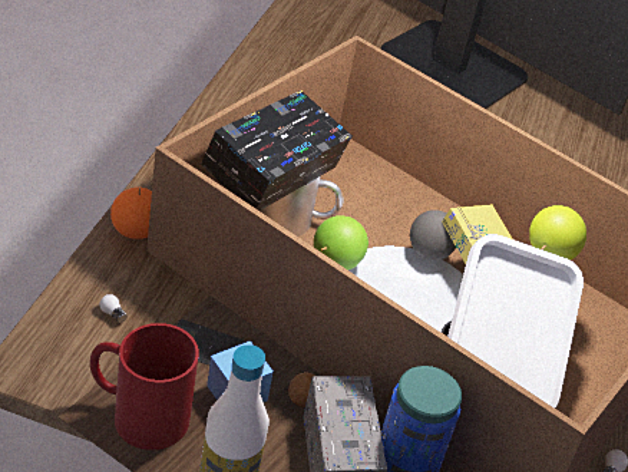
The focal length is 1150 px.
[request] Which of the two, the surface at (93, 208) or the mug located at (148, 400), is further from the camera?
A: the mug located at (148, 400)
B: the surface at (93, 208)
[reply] B
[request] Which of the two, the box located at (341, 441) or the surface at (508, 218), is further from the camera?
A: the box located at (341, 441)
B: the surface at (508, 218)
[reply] B
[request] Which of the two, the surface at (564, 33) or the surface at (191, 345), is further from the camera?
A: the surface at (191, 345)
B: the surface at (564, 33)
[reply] B
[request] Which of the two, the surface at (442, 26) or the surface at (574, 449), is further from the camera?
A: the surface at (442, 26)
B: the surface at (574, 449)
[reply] A
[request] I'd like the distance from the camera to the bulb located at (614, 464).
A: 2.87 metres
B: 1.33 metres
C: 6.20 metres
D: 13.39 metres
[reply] B
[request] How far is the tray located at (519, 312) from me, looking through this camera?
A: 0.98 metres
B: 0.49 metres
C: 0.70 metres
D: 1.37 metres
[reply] D
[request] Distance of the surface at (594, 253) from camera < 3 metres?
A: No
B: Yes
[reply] B
